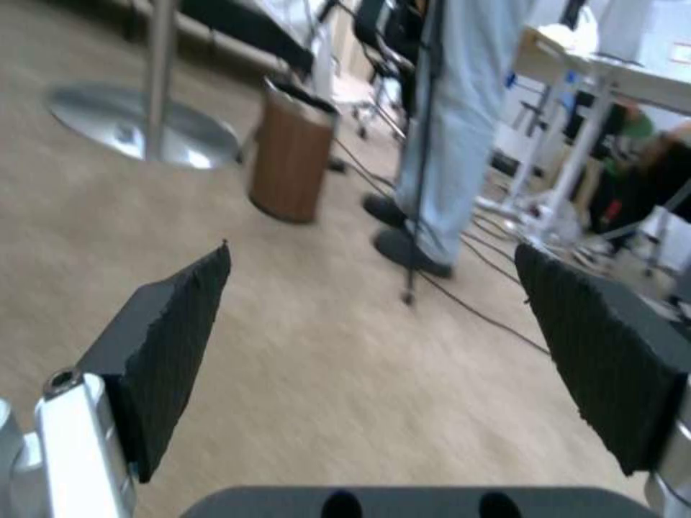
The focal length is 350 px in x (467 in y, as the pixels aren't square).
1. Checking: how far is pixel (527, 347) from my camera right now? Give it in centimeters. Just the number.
96.7
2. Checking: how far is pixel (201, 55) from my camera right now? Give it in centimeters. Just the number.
233.8
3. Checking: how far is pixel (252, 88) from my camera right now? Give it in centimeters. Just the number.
212.8
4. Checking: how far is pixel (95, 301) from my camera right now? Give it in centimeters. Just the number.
55.5
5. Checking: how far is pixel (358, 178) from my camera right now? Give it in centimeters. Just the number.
156.1
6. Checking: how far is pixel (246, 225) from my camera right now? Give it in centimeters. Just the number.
90.3
